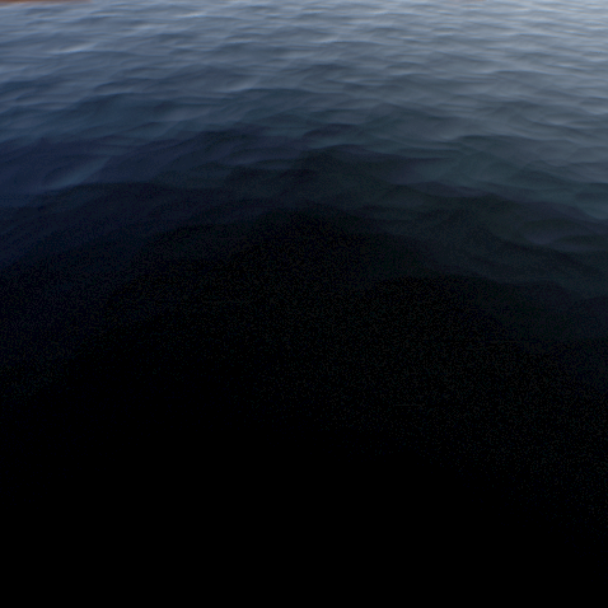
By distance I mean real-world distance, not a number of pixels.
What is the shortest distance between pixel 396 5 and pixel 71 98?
5792 centimetres

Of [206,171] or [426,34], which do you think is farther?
[426,34]

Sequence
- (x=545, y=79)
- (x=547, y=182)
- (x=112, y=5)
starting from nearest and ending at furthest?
(x=547, y=182) → (x=545, y=79) → (x=112, y=5)

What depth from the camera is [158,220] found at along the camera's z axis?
79.4 ft

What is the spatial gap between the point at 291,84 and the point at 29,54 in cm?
2669

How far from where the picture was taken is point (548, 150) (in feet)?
104

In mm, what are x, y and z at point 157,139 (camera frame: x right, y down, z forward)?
(-10511, -11869, 31841)

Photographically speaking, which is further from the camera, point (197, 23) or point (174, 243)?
point (197, 23)

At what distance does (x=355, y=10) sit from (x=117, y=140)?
5282 centimetres

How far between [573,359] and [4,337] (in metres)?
24.1

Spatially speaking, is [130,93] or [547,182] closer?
[547,182]

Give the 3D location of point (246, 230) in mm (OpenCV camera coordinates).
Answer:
(-3117, -4008, 23542)

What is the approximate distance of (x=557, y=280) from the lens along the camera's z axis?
20455mm

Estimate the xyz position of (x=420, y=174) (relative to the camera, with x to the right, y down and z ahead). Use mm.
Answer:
(8237, -8944, 28548)

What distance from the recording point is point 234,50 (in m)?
48.7

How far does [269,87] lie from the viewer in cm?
4033

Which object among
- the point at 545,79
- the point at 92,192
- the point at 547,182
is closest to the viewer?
the point at 92,192

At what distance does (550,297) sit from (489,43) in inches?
1995

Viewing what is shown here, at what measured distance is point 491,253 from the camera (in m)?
22.1

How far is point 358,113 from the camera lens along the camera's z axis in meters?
36.2

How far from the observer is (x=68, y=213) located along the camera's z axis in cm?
2471

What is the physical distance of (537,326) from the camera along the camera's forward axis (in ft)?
59.3

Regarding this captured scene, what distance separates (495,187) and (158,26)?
49043 mm
